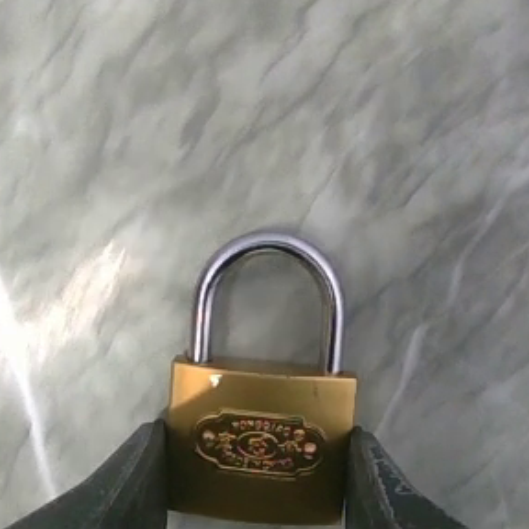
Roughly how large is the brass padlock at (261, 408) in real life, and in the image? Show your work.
Actual size ~ 5.8 cm
Endpoints: (250, 519), (279, 234)
Size in pixels = sqrt((279 - 250)**2 + (519 - 234)**2) = 286 px
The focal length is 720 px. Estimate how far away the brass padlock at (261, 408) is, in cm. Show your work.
Depth = focal length * actual size / size in pixels = 720 * 5.8 / 286 = 14.6 cm
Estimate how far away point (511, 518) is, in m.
0.158
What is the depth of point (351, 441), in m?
0.135
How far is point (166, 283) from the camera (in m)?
0.148
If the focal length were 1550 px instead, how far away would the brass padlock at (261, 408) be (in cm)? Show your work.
Depth = focal length * actual size / size in pixels = 1550 * 5.8 / 286 = 31.4 cm
